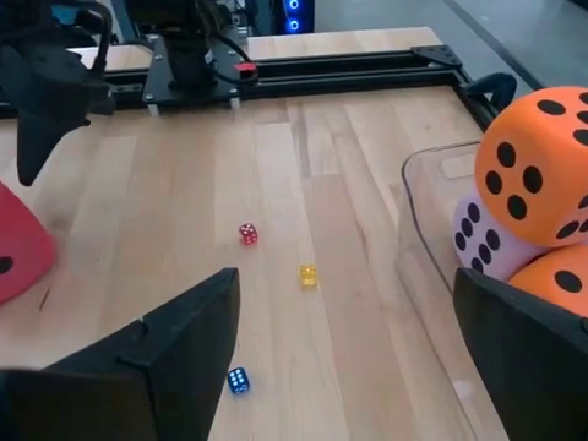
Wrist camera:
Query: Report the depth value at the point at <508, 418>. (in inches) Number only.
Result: 3.2
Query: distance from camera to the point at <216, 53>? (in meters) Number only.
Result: 0.559
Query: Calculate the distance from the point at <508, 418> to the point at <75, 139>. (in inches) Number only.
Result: 21.4
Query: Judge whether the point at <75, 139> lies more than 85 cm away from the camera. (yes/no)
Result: no
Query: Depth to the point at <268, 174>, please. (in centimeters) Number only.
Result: 44.9
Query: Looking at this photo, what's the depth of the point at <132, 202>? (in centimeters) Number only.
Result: 42.7
